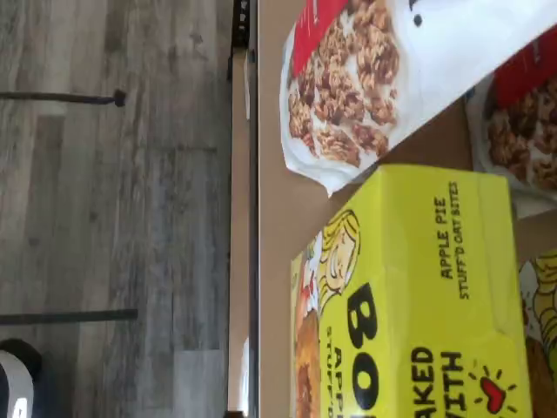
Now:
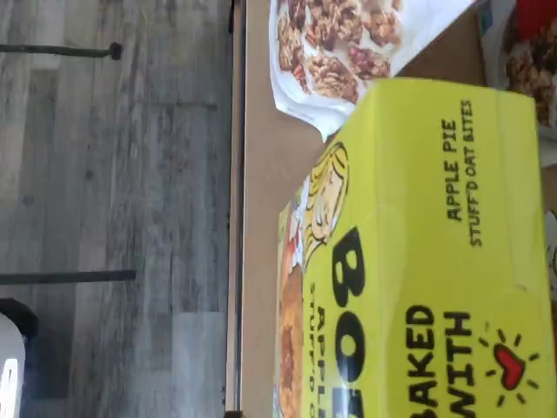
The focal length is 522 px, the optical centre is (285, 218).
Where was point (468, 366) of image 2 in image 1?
[461, 395]
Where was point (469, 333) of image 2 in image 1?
[461, 368]
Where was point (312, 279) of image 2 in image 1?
[329, 323]
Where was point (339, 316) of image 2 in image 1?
[355, 356]
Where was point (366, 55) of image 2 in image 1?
[368, 131]
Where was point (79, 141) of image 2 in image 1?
[84, 184]
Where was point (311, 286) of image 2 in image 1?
[327, 330]
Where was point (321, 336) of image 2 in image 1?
[339, 373]
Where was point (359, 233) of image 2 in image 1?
[371, 288]
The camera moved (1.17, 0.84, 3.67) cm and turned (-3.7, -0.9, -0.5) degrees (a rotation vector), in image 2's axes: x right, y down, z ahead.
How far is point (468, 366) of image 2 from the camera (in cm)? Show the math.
In image 1: (461, 395)
Lens distortion: small
Without the rotation = (461, 395) rotated by (3.7, 0.9, 0.5) degrees = (465, 361)
Shift in y = 361 - 366 = -5 px, too small to triangulate
Estimated depth ≈ 12.7 cm
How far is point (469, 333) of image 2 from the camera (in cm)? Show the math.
In image 1: (461, 368)
Lens distortion: small
Without the rotation = (461, 368) rotated by (3.7, 0.9, 0.5) degrees = (466, 334)
Shift in x = 466 - 469 = -3 px, too small to triangulate
Estimated depth ≈ 12.9 cm
